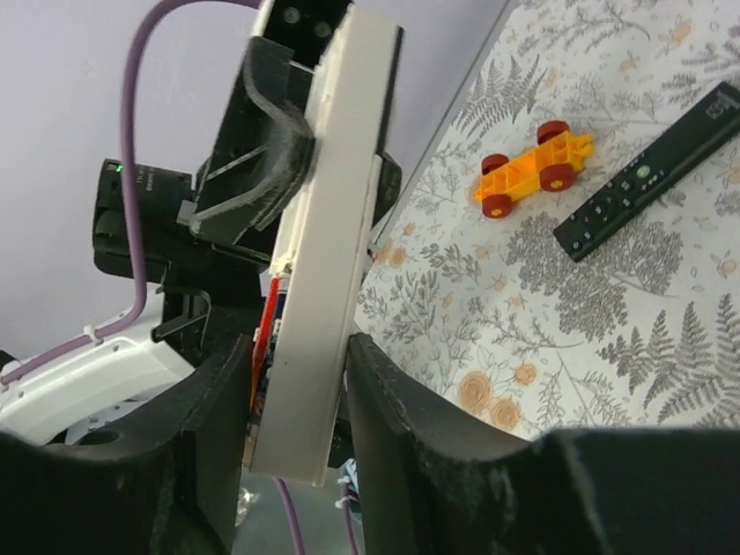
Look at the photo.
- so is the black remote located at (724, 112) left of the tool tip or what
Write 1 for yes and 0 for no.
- 0
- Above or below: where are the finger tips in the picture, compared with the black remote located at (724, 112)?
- below
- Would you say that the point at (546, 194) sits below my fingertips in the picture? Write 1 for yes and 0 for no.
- 0
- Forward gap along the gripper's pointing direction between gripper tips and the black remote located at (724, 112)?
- 22.1 centimetres
